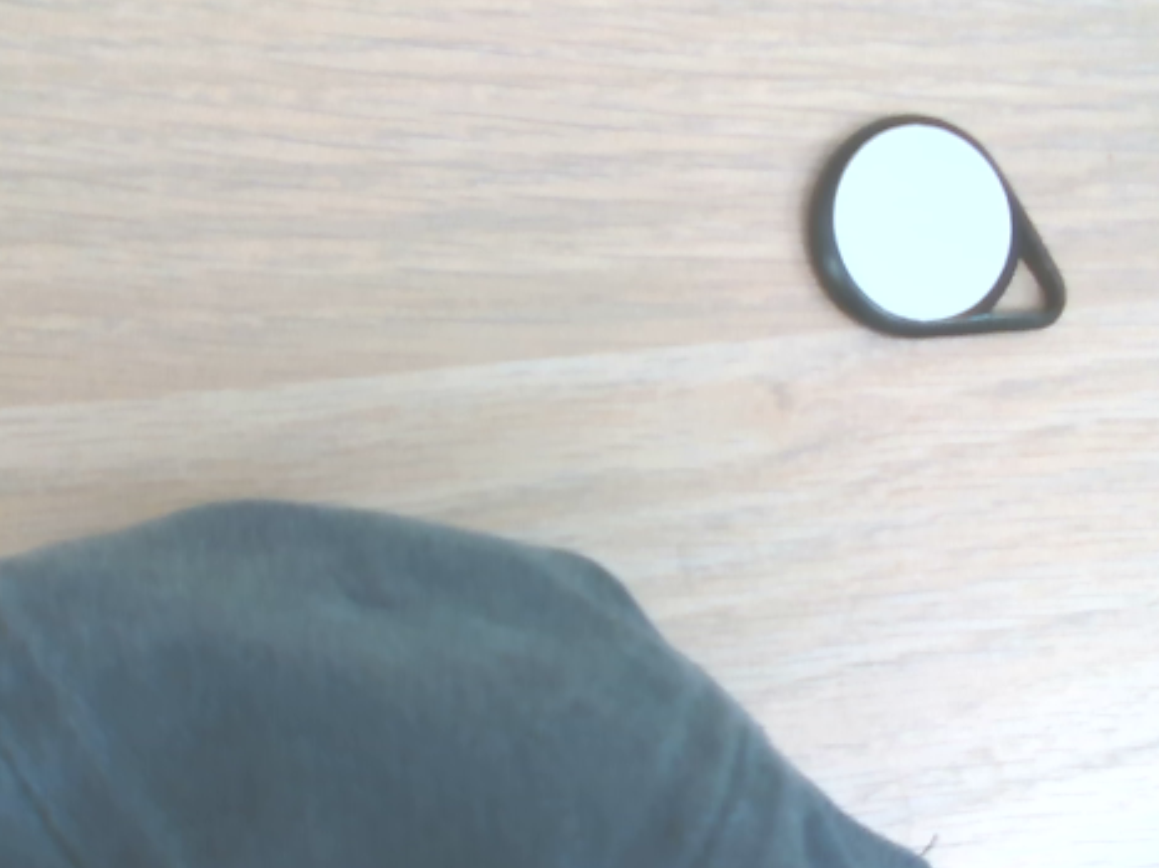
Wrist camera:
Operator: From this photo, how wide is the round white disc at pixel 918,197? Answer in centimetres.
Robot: 2.9
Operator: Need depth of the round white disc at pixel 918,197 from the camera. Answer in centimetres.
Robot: 23.3
